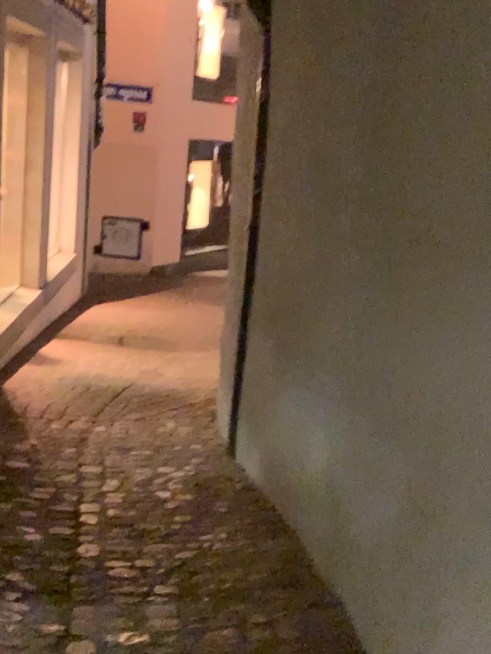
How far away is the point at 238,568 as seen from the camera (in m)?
3.39

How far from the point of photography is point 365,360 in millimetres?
3091

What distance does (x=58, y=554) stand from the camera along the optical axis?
338 cm

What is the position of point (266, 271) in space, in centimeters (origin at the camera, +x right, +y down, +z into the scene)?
(10, -26, 460)

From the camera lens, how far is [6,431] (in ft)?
15.7

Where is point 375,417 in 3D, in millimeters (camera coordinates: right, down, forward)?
(385, 269, 2961)

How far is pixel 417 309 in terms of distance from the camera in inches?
105

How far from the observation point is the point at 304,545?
3.62 m

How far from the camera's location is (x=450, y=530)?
234cm

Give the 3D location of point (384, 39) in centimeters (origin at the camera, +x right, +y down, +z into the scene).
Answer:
(41, -85, 296)

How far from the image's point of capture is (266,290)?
459cm

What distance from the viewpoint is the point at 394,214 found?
288 centimetres
